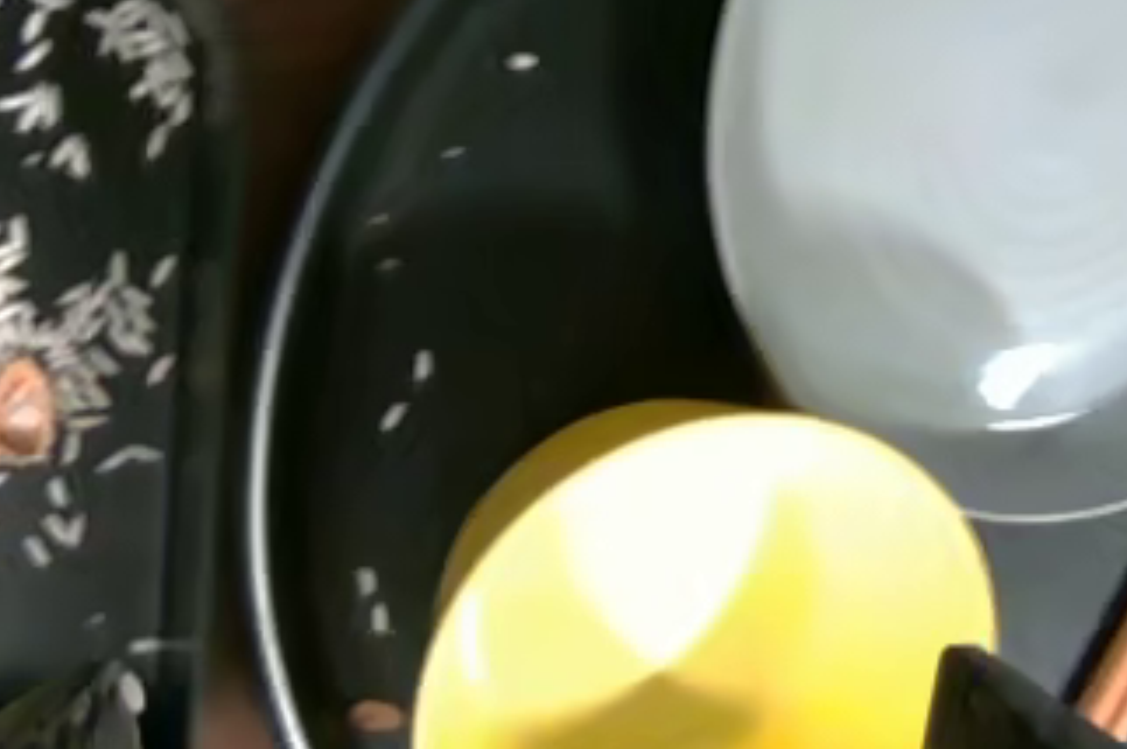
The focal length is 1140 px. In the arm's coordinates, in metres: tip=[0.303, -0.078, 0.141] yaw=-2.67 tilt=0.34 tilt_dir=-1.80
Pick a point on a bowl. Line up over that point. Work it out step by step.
Bowl: pixel (698, 659)
Spot straight below the gripper: (379, 335)
Error right in the image ~ 0.073 m
Error up in the image ~ -0.081 m
Image right, in the arm's axes = (cos(yaw), sin(yaw)) = (cos(-2.67), sin(-2.67)) = (-0.891, -0.454)
Image up, in the arm's axes = (-sin(yaw), cos(yaw)) = (0.454, -0.891)
Move = error right * image right + error up * image up = 0.073 * (-0.891, -0.454) + (-0.081) * (0.454, -0.891) = (-0.102, 0.039) m
New position = tip + move = (0.303, -0.078) + (-0.102, 0.039) = (0.201, -0.039) m
Distance to move = sqrt((-0.102)**2 + 0.039**2) = 0.109 m
Already lined up (within 0.02 m)? 0.109 >= 0.02, so no
